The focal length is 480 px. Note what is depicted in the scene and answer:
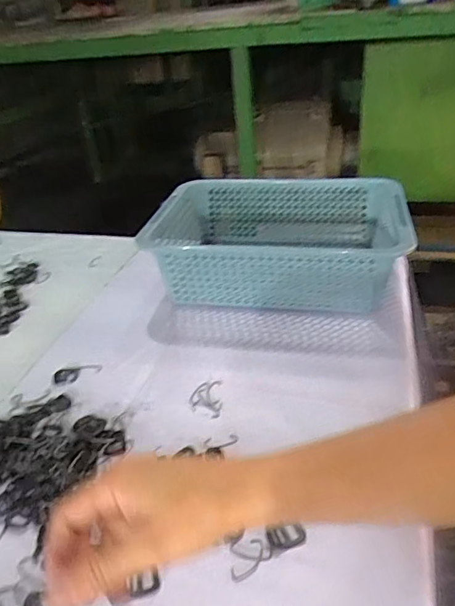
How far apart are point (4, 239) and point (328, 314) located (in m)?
0.714

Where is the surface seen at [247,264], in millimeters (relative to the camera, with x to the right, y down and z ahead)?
(28, -55, 676)

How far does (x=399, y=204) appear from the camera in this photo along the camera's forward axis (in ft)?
2.431

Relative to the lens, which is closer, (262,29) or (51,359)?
(51,359)

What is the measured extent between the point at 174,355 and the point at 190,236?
305 millimetres

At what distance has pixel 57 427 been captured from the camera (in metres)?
0.549

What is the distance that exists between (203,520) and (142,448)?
0.924ft

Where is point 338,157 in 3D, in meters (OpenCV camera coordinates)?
(0.466, -0.610, 2.001)

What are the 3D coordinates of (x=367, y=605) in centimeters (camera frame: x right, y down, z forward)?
(10.9, 23.6, 37.3)

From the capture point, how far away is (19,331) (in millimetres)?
729

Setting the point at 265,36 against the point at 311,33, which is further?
the point at 265,36

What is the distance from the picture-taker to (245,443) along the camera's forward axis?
520 millimetres

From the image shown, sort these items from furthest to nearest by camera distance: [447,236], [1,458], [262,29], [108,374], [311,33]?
[447,236], [262,29], [311,33], [108,374], [1,458]

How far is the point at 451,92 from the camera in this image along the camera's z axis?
1.494 metres

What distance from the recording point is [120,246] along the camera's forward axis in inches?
37.48

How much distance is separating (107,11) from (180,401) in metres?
1.998

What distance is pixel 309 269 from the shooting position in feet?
2.173

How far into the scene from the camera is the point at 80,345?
0.688 metres

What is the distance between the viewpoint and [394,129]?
5.369 ft

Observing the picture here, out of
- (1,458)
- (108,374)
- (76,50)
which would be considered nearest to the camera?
(1,458)

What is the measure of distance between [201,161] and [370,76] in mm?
747

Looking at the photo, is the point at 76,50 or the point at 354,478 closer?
the point at 354,478

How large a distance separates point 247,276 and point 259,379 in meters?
0.162
